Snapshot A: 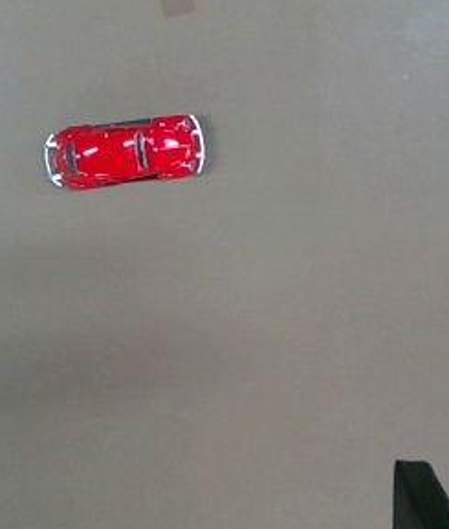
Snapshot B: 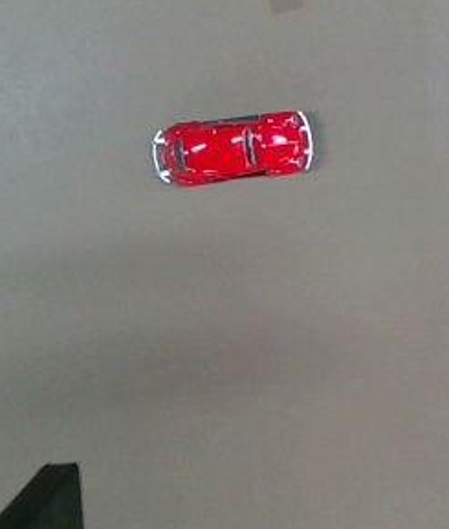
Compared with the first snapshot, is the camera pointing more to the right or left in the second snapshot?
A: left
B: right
A
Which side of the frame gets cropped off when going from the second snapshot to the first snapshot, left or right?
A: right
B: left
B
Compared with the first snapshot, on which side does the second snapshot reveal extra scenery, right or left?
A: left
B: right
A
